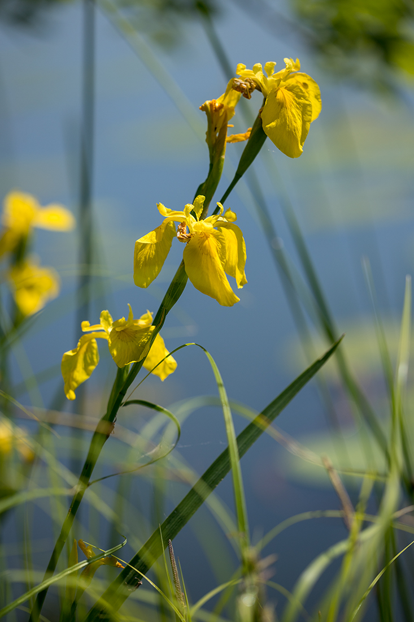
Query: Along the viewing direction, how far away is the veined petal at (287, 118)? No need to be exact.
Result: Roughly 33 cm from the viewpoint.
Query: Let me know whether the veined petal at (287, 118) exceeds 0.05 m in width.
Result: No
